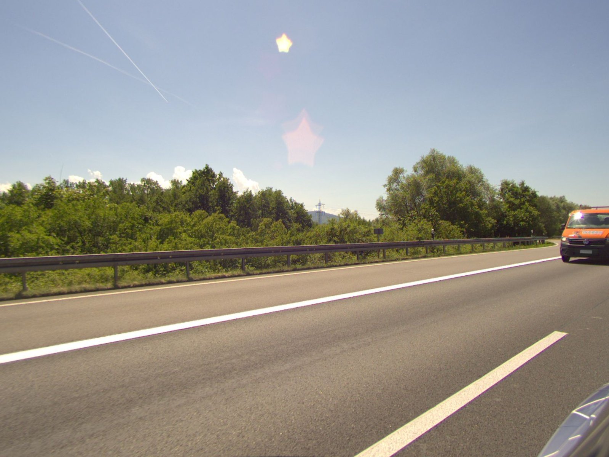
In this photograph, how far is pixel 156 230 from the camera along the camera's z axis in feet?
52.9

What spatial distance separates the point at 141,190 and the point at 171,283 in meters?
61.4

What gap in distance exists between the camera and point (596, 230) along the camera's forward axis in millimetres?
16353

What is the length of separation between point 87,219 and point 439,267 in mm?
13327

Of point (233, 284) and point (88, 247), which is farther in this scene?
point (88, 247)

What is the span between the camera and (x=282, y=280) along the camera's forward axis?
406 inches

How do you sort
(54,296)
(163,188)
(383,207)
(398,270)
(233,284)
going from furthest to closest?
(163,188), (383,207), (398,270), (233,284), (54,296)

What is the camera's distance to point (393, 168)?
171ft

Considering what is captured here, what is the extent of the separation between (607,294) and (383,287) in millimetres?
4653

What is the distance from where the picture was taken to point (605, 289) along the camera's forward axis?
9297 mm

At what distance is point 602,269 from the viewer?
43.9ft

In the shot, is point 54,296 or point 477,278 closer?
point 54,296

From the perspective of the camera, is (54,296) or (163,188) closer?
(54,296)

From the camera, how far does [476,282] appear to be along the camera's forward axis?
10124mm

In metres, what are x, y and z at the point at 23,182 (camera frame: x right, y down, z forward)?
(-13.31, -2.09, 17.08)

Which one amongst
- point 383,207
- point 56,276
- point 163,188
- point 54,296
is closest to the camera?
point 54,296

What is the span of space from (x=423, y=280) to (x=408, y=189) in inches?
1561

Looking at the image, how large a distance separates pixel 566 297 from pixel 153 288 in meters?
9.05

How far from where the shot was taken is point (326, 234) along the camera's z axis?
73.3 ft

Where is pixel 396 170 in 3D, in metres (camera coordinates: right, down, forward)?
(12.23, -7.44, 51.24)

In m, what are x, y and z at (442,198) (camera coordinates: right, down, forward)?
(16.40, -3.44, 46.26)

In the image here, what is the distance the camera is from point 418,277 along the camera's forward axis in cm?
1084

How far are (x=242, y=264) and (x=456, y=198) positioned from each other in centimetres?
3068
